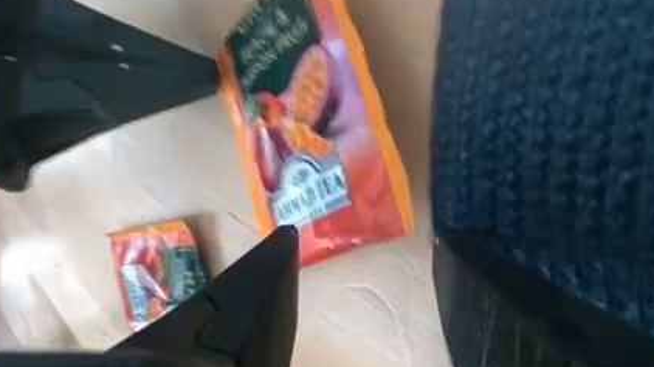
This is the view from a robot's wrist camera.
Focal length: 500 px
Q1. Estimate, in the real 3D scene, the distance from the packet seen at <312, 123> to the surface at <234, 225>.
A1. 6.6 cm

Q2. Can you tell how far the surface at <564, 341> is from the camera?
A2. 6.1 cm

Q3. farther from camera: the surface at <482, 141> or the surface at <306, 188>?
A3. the surface at <306, 188>

Q4. Range to the packet seen at <312, 123>?
A4. 12.5 cm

Q5. Compute the depth of the surface at <234, 225> in camera coordinates.
A5. 17.6 cm

Q6. Say the depth of the surface at <422, 251>.
A6. 12.4 cm

Q7. I need to know if the surface at <450, 28> is closer than 30 cm to the camera.
A7. yep

Q8. What's the distance from my viewpoint to the surface at <318, 226>?
A8. 12.6 cm

